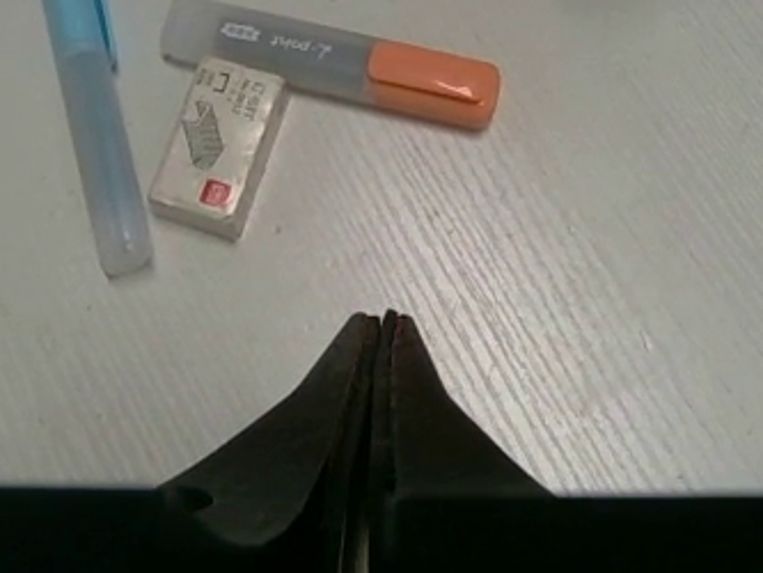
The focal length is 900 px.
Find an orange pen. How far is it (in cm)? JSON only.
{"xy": [402, 76], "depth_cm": 30.4}
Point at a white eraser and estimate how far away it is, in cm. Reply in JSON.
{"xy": [202, 189], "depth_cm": 29.2}
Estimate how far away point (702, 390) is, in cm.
29.6
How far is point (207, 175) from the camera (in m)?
0.29
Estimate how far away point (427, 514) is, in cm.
3.3
